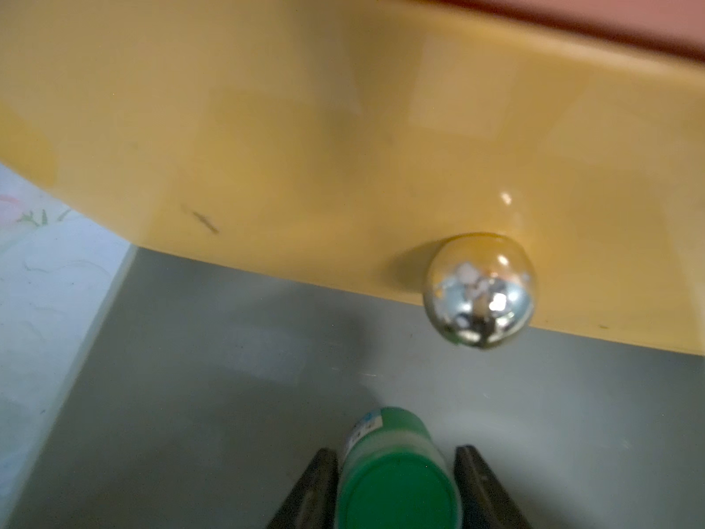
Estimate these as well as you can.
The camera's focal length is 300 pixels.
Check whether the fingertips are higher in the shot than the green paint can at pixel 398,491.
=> Yes
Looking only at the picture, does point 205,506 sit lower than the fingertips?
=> Yes
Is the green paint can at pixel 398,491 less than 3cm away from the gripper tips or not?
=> Yes
